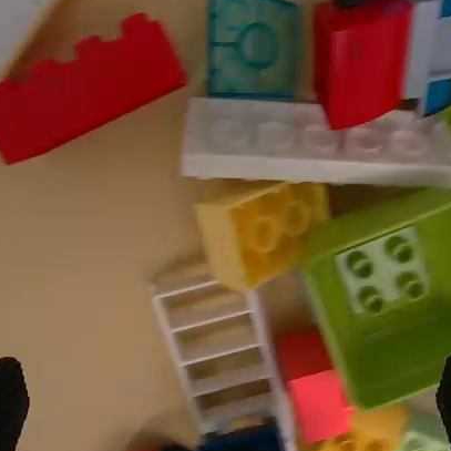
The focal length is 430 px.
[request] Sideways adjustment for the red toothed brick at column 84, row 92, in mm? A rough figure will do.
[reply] left 47
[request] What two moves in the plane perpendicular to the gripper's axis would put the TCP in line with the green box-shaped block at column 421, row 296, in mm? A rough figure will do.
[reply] right 73 and down 26
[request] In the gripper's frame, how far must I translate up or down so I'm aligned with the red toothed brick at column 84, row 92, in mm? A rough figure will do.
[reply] up 50
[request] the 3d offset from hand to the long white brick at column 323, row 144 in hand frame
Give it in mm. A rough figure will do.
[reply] right 30, up 32 and forward 75
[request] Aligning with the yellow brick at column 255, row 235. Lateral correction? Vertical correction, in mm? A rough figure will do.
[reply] right 8 and up 3
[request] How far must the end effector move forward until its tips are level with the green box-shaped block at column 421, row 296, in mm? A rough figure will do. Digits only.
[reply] 68
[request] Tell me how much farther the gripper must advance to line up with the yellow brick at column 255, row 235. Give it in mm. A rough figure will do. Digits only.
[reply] 64
